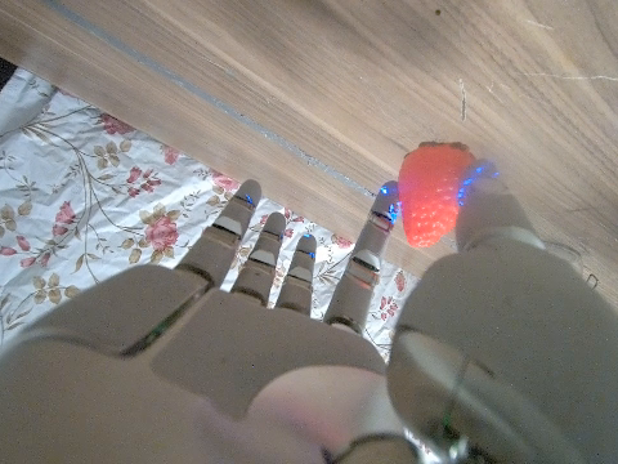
1. in the picture how much farther away the surface at (5,163) is than the surface at (500,21)
34.0 cm
2. Which of the surface at (398,19) and the surface at (313,193) is at the greater distance from the camera?
The surface at (313,193)
3. How big is the depth gap between the surface at (287,209) and the surface at (228,85)?
32.4 cm
4. What's the distance from my viewpoint to the surface at (3,339)?
46.8 cm
